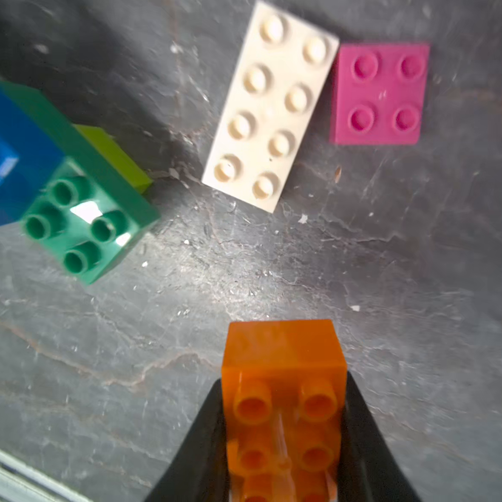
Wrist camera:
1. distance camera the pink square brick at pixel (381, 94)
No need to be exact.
Approx. 4 inches
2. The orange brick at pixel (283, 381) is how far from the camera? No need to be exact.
Approx. 3 inches
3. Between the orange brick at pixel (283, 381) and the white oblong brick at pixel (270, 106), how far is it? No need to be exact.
Approx. 4 inches
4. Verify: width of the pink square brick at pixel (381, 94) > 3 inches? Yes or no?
No
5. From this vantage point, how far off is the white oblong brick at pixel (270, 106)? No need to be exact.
Approx. 4 inches
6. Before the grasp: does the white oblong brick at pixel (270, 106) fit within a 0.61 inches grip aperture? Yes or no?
No
